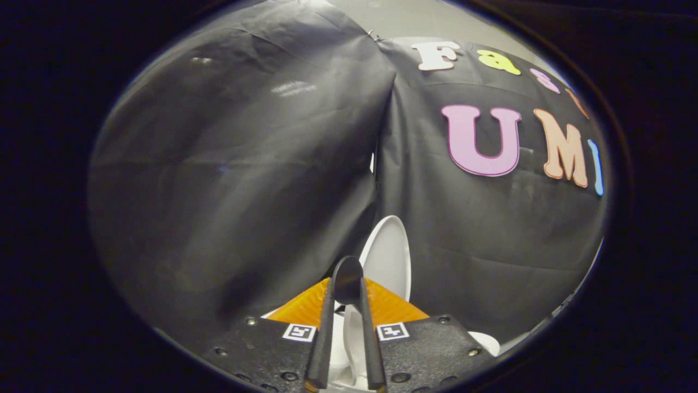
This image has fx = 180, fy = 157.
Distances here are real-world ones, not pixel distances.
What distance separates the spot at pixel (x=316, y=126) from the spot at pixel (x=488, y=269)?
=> 67.3 cm
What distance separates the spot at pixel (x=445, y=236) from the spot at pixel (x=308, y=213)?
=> 41.6 cm
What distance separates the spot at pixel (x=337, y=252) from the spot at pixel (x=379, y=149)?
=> 39.8 cm
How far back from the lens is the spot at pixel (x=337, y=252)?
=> 37.2 cm
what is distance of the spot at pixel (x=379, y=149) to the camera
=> 56.1 cm
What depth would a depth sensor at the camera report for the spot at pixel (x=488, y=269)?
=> 39.5 cm
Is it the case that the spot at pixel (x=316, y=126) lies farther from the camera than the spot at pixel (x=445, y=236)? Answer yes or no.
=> No
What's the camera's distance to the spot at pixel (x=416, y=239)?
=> 52.7 cm
